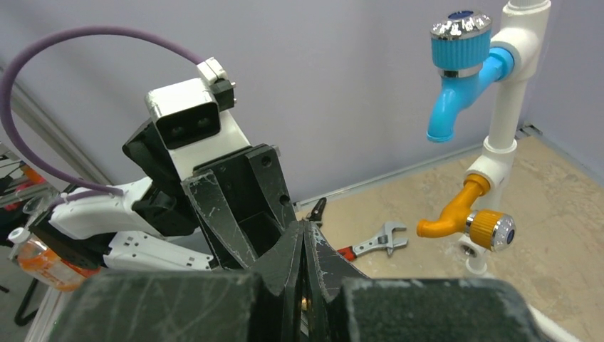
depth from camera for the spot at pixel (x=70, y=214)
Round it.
16 inches
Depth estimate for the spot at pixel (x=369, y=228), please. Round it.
27 inches
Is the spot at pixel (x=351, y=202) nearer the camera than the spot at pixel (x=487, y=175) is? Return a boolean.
False
